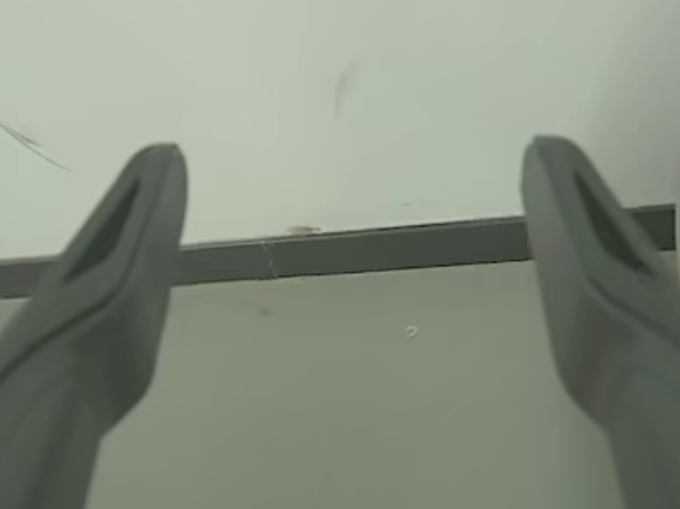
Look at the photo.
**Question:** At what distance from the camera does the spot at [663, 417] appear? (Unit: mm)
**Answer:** 79 millimeters.

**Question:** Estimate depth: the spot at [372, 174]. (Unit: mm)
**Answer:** 627 millimeters.

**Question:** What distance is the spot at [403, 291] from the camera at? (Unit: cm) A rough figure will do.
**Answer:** 68 centimeters.

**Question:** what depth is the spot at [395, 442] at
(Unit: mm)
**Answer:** 600 millimeters.

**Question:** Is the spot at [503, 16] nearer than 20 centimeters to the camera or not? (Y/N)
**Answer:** N.

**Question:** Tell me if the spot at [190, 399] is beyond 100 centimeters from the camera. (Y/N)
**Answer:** N.

